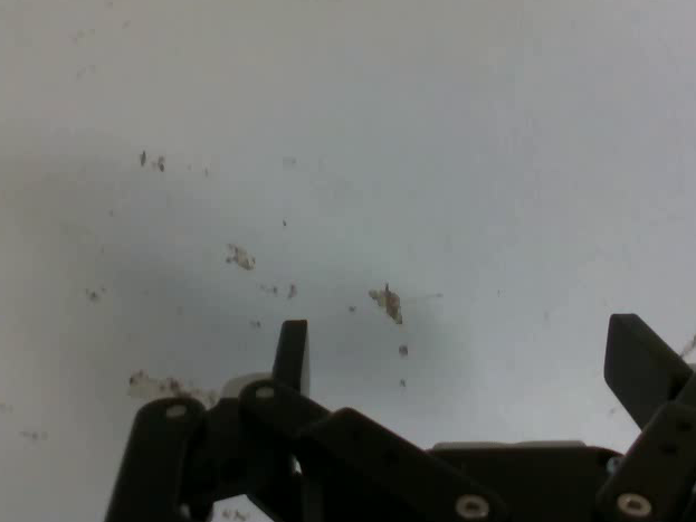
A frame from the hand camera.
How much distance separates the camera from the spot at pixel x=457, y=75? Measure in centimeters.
32.5 cm
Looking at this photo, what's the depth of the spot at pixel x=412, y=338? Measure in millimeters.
306 mm
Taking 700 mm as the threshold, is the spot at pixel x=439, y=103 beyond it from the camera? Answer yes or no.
No
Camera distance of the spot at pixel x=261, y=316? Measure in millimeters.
308 mm
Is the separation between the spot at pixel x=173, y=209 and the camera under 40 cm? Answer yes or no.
Yes
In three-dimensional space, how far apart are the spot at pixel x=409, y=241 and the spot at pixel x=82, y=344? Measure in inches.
6.1 in
